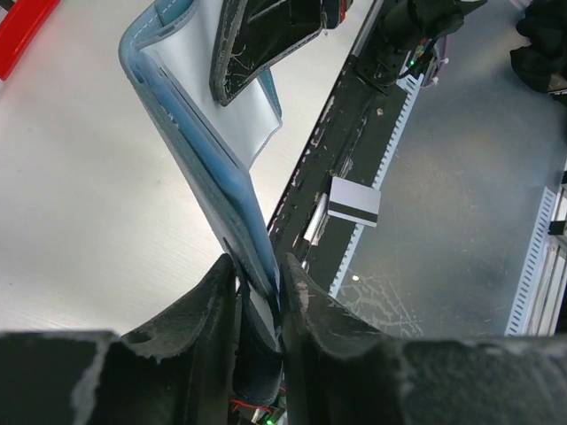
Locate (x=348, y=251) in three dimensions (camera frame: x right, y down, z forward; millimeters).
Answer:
(89, 53, 534)

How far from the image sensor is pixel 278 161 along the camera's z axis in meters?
0.501

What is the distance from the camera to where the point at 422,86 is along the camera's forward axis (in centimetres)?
62.4

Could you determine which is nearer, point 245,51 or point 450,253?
point 245,51

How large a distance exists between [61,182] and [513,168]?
2.370 ft

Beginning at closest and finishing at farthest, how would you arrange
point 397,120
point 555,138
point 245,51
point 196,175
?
point 196,175
point 245,51
point 397,120
point 555,138

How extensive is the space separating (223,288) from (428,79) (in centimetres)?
62.6

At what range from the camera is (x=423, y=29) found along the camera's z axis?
0.528 meters

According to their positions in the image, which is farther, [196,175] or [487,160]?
[487,160]

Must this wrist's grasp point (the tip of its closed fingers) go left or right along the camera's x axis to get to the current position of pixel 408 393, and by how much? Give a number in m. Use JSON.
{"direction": "right", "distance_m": 0.021}

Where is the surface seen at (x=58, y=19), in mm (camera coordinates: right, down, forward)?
(-243, -207, 396)

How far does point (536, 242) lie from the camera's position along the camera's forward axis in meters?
0.721

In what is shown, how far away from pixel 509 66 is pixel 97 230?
0.758 m

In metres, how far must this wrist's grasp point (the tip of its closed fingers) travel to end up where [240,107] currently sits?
0.081

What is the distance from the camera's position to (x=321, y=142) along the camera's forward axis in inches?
20.93

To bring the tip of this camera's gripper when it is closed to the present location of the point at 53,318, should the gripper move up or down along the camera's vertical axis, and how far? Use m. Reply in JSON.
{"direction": "down", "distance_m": 0.088}

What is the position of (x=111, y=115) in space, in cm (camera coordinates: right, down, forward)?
(-19.1, -10.7, 41.2)

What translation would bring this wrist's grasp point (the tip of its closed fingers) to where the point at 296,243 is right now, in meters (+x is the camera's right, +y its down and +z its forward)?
(0.026, 0.022, 0.353)

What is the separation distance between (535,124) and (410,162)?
1.090 feet

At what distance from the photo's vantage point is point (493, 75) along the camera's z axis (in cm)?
70.6

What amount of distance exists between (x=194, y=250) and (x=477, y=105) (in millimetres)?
548

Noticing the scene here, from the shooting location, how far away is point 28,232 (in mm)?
369

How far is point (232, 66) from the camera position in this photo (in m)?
0.164

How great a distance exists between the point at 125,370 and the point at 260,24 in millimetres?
173

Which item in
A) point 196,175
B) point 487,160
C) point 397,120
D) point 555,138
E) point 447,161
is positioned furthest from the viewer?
point 555,138

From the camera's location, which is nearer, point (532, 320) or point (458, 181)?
point (458, 181)

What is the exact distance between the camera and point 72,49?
0.399 metres
